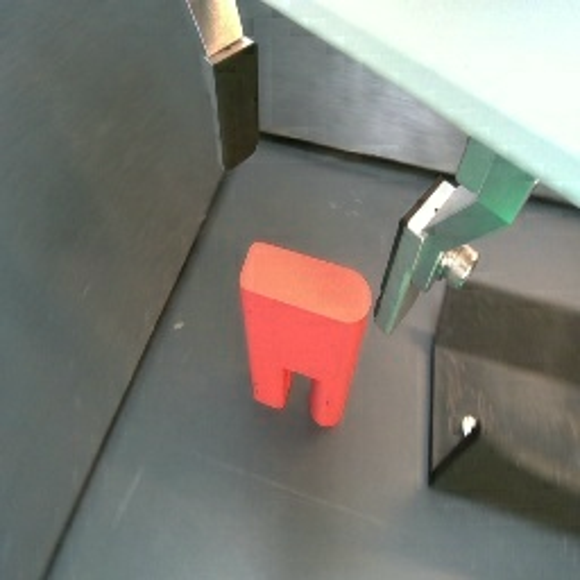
Q: How far is the spot at pixel (565, 395) from me, looking through this camera? Reply in plain English.
A: Somewhere near 24 cm.
Q: How far is the spot at pixel (542, 490) from me, looking through this camera? Reply in plain English.
A: Somewhere near 18 cm.
Q: How far is the block at (302, 329) from me, looking through this camera? Reply in plain English.
A: Somewhere near 18 cm.
Q: How far is the spot at pixel (338, 361) from me, looking through this camera? Reply in plain English.
A: Somewhere near 19 cm.
